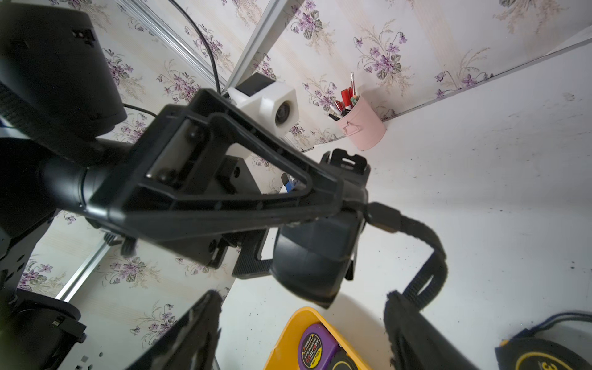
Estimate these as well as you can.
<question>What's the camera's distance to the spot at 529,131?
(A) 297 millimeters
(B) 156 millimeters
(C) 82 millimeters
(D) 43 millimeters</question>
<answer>A</answer>
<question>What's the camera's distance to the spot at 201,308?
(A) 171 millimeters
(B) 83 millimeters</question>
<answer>B</answer>
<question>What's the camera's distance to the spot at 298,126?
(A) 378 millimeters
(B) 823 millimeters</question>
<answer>B</answer>
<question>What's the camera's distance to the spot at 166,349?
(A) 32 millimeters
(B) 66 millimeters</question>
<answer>B</answer>
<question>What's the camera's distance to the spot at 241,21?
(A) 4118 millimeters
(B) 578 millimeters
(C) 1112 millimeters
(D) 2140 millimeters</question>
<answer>B</answer>
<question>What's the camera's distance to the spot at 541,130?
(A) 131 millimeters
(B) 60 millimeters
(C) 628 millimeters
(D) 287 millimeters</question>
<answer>D</answer>
